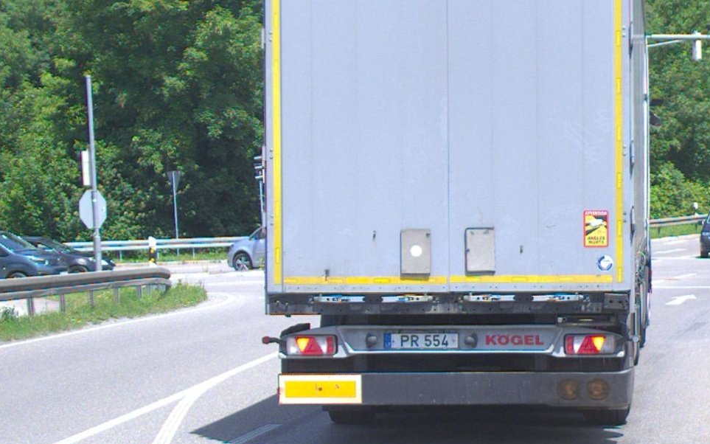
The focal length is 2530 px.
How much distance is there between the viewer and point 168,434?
19338 millimetres

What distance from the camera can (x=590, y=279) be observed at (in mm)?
16834

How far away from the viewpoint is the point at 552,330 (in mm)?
20478

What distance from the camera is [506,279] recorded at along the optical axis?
16904 millimetres

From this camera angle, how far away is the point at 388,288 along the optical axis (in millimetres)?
16972

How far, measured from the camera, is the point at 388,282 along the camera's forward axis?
55.8 feet

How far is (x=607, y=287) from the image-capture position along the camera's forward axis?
16808mm

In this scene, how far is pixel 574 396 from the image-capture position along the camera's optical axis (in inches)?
666

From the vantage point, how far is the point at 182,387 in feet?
81.1

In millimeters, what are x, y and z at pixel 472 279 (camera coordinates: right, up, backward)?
(788, -383, -16928)
